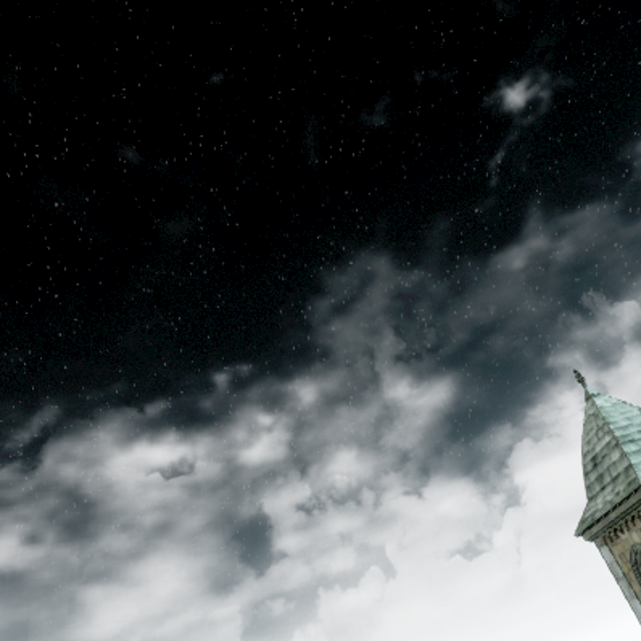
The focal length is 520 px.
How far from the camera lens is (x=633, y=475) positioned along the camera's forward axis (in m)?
19.8

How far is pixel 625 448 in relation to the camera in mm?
20948

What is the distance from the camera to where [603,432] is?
22.5 m

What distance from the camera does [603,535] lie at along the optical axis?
870 inches

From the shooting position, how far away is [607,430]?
22112mm
